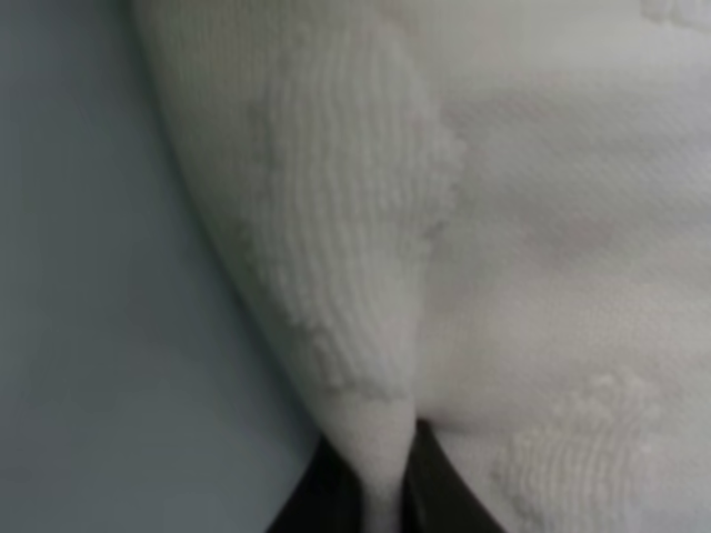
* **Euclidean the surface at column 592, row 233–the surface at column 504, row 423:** 1.2 in
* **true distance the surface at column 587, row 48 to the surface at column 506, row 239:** 1.1 in
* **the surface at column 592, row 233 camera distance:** 3.9 in
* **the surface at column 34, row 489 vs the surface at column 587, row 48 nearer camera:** the surface at column 587, row 48
